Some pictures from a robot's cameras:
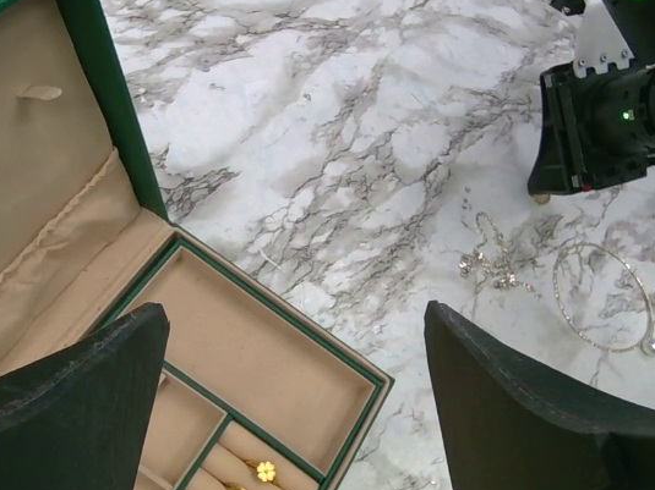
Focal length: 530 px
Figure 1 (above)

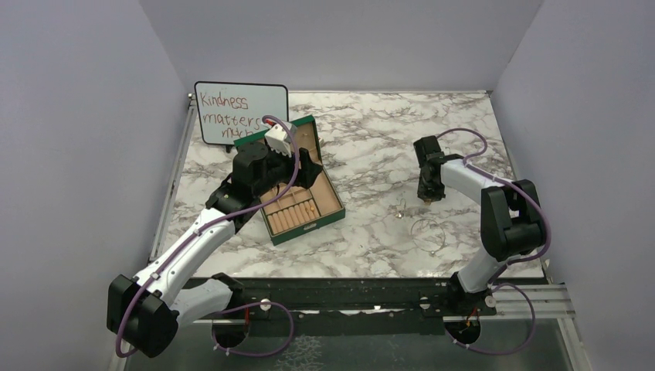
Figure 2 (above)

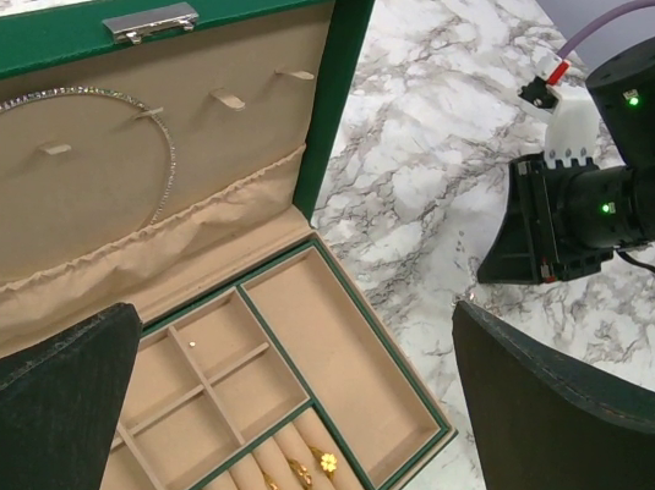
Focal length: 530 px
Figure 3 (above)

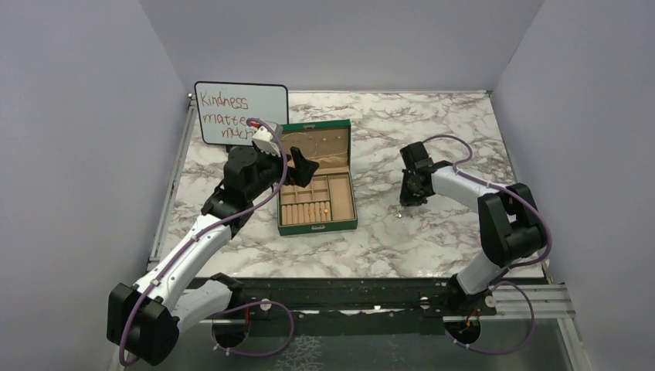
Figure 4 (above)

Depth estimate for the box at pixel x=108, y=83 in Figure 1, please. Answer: Its depth is about 23.5 cm.
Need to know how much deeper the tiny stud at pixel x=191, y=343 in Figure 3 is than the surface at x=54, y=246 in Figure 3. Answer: About 7.7 cm further away.
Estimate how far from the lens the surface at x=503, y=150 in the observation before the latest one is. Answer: The depth is 58.3 cm.
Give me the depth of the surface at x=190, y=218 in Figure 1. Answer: The camera is 39.3 cm from the surface at x=190, y=218 in Figure 1.
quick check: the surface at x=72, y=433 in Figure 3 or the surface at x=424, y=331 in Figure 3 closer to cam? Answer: The nearer one is the surface at x=72, y=433 in Figure 3.
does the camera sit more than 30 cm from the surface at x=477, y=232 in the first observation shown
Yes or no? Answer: Yes
